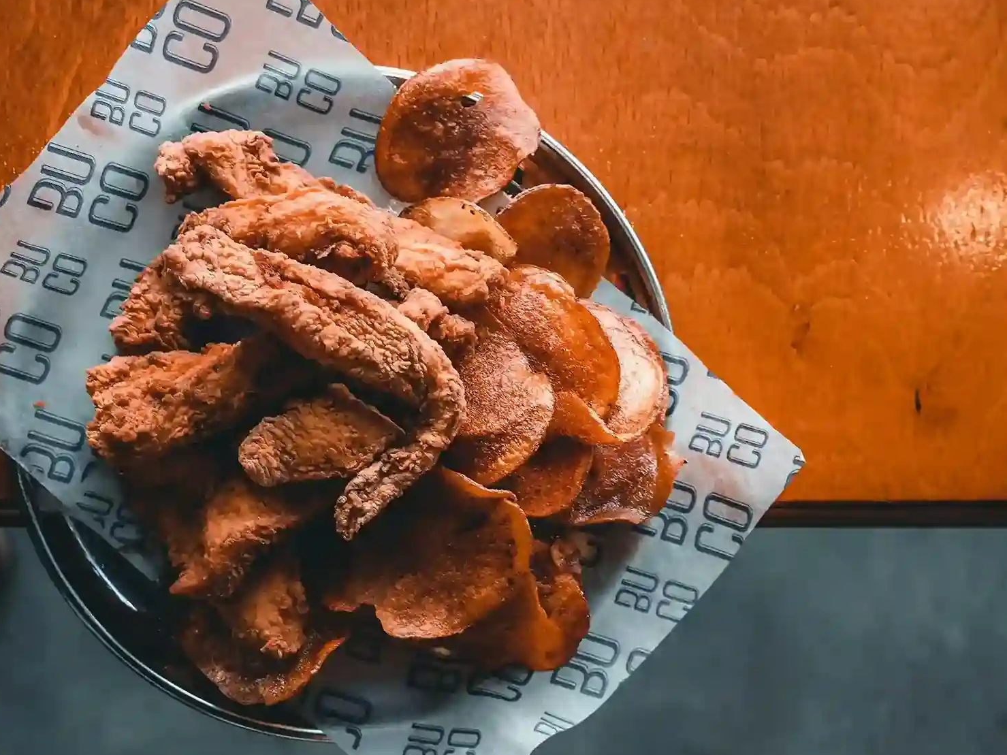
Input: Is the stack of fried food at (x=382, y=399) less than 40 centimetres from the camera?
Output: No
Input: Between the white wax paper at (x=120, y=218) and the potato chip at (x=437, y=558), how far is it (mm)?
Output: 172 millimetres
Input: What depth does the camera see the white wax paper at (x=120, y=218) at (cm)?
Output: 56.6 centimetres
